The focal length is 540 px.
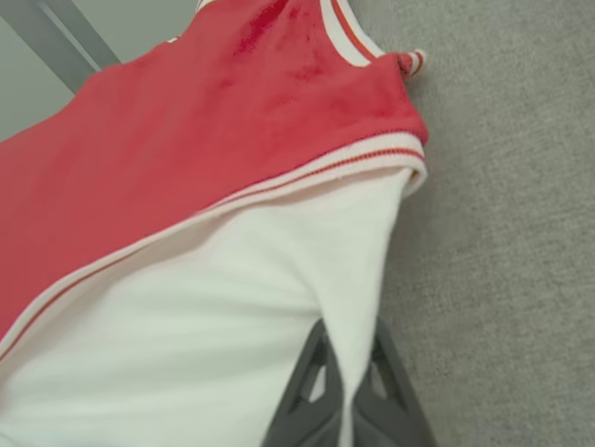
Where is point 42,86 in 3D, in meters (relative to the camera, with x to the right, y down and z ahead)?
(-0.318, -0.169, 0.711)

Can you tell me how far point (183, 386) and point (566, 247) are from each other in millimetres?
108

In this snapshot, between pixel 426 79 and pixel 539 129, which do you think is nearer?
pixel 539 129

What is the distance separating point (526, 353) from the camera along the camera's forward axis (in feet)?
0.419

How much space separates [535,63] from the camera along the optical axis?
0.640 feet

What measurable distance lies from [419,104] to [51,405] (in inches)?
6.31

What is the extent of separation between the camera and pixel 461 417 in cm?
12.5

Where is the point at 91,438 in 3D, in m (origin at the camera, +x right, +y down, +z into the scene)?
(-0.056, 0.058, 0.143)

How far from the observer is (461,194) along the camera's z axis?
169 millimetres

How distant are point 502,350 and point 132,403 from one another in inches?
3.87

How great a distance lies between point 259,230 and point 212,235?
17mm

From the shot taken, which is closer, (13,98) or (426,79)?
(426,79)

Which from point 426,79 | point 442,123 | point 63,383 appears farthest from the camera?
point 426,79

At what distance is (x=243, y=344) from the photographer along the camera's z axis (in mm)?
135

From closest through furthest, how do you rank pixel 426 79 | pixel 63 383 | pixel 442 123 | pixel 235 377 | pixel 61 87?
pixel 235 377 < pixel 63 383 < pixel 442 123 < pixel 426 79 < pixel 61 87

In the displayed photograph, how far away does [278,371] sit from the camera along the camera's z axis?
129mm

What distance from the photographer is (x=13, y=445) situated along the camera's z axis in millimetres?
151

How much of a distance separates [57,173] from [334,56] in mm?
146

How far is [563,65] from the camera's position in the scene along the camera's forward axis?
0.617ft

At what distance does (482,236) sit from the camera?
15.5 centimetres

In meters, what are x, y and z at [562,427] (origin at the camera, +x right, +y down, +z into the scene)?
(0.059, 0.045, 0.114)
